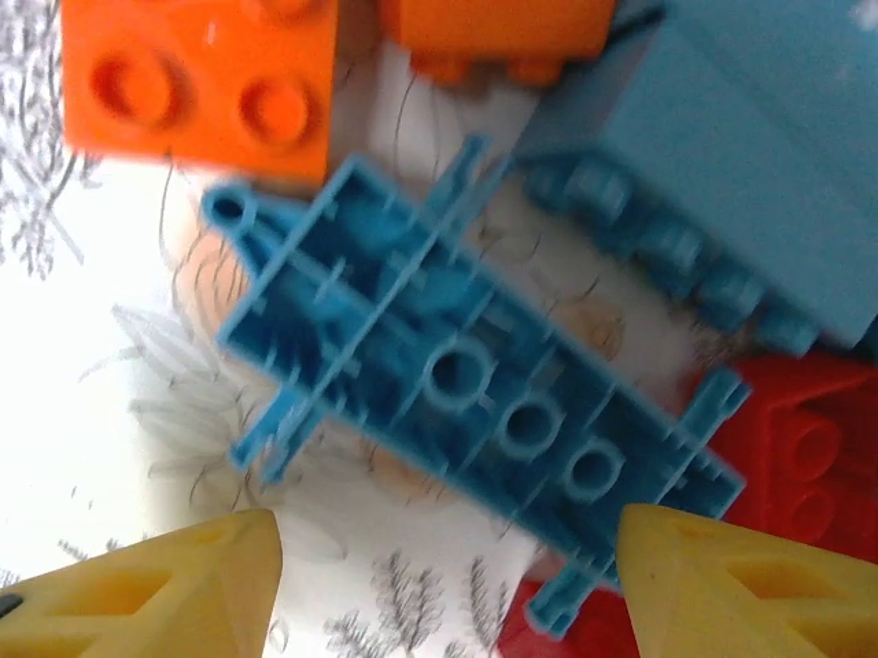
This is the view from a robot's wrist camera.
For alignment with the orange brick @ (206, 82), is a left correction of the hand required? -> Yes
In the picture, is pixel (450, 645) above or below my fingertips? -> In the picture, pixel (450, 645) is below the fingertips.
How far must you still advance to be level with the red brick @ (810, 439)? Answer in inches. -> In the gripper's forward direction, the gap from the tips to the red brick @ (810, 439) measures 0.7 inches.
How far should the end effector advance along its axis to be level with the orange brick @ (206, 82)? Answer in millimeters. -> The orange brick @ (206, 82) lies ahead of the gripper tips, along the gripper axis, by 9 millimeters.
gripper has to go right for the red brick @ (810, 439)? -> Yes
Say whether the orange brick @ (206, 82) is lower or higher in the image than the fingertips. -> The orange brick @ (206, 82) is higher in the image.
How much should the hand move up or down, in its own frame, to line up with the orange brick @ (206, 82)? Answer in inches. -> The TCP, moving up or down in the gripper's own frame to center on the orange brick @ (206, 82), needs to go 2.8 inches up.
